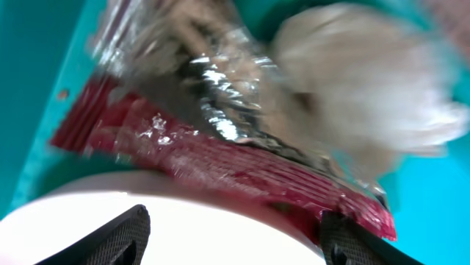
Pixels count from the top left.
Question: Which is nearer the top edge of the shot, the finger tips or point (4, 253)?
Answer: the finger tips

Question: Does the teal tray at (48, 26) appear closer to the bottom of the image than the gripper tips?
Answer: no

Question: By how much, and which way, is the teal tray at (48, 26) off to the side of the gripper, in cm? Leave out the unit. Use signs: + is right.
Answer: -5.3

